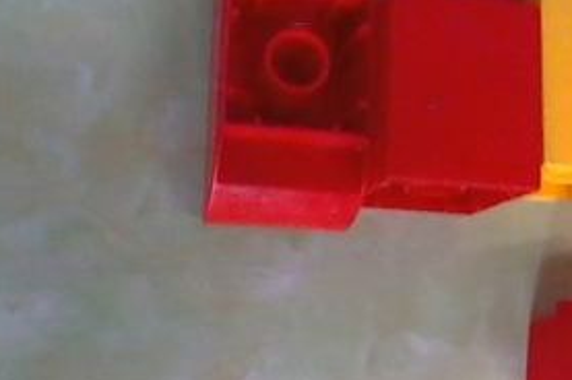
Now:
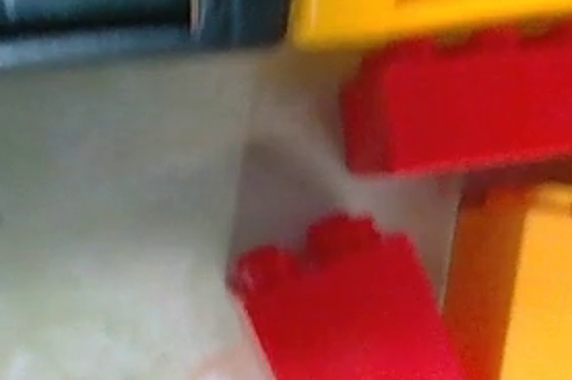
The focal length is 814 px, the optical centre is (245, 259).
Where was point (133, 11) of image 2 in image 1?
out of view
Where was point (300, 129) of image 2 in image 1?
out of view
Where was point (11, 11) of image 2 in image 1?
out of view
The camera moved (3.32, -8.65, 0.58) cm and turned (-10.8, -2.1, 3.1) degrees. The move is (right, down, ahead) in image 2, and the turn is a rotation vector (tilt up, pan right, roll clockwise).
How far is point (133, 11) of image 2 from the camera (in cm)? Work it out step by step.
Same point in image 1: out of view, so can't triangulate
Depth ≈ 12.8 cm
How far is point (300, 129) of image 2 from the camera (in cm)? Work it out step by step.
Same point in image 1: out of view, so can't triangulate
Depth ≈ 16.9 cm
